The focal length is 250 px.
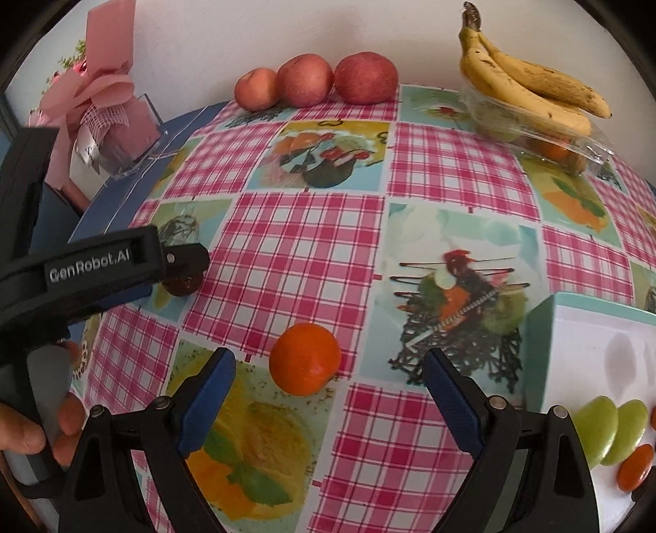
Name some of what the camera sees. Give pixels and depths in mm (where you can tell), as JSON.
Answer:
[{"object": "orange", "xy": [304, 359], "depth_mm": 105}, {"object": "tray", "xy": [595, 324]}]

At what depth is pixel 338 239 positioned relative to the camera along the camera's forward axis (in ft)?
0.54

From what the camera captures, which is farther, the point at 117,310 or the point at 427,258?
the point at 117,310

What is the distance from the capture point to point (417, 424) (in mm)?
108

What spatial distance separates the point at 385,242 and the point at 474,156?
0.423 feet

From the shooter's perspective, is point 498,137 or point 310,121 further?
point 310,121

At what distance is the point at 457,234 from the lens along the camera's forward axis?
14.7 cm

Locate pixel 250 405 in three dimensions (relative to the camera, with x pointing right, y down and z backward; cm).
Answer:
(-4.4, 7.1, -12.7)

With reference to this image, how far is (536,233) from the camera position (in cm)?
13.3

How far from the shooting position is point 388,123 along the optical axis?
0.709 ft

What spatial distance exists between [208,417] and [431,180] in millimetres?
200

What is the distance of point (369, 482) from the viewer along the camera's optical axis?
98mm

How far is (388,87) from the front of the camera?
0.724 feet

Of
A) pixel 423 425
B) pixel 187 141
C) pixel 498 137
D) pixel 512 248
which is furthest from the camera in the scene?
pixel 187 141

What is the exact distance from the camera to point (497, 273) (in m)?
0.13

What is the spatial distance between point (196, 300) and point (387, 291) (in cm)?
13.2

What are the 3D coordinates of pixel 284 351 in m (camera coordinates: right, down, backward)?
(-0.019, 0.031, -0.107)

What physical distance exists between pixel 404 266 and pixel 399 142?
128 mm
